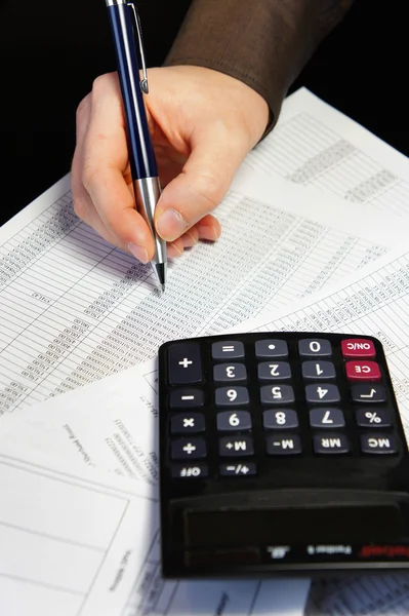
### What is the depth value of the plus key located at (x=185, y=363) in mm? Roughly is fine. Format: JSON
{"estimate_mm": 459}

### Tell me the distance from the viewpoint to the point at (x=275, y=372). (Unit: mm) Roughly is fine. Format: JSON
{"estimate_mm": 453}

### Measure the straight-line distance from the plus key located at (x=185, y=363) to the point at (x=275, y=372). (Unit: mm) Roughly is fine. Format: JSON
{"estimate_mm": 39}

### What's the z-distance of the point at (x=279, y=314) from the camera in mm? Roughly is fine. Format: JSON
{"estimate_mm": 497}

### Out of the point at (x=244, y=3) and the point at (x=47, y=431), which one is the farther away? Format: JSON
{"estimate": "point at (x=244, y=3)"}

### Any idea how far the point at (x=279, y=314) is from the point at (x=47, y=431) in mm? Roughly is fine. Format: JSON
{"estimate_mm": 121}

